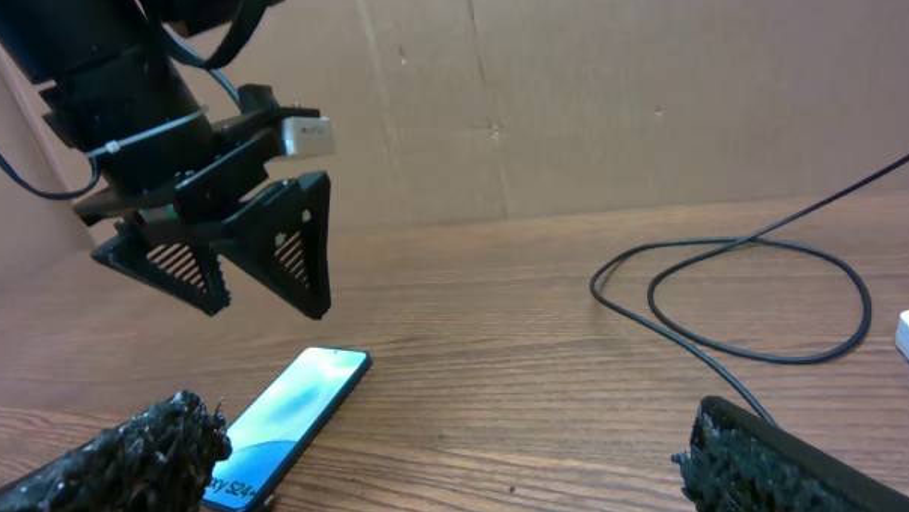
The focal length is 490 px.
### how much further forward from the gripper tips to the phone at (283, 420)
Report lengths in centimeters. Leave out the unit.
20.8

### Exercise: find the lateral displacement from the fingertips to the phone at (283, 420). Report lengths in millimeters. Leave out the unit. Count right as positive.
-135

